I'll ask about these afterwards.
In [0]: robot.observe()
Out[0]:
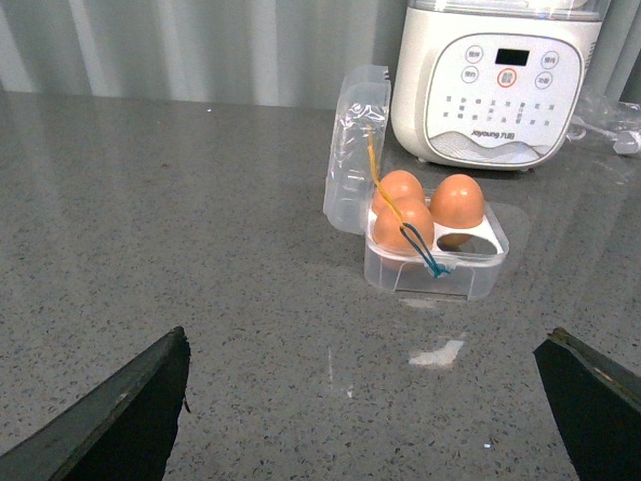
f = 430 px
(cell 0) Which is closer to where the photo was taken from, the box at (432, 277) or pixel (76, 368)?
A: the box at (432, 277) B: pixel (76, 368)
B
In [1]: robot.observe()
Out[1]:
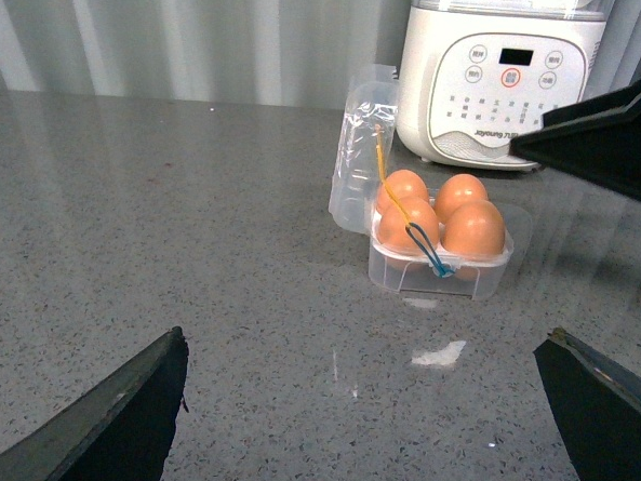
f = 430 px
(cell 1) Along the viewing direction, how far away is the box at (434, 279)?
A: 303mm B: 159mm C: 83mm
A
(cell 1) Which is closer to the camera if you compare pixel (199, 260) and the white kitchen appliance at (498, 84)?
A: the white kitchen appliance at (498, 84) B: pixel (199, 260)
B
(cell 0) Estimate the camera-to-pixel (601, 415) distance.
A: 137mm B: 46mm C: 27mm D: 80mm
D
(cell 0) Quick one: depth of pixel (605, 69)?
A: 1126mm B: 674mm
B
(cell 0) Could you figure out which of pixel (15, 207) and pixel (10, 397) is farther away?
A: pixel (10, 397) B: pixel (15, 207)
B
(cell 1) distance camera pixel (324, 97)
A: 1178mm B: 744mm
B
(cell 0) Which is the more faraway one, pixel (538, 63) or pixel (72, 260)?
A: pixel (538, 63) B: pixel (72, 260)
A
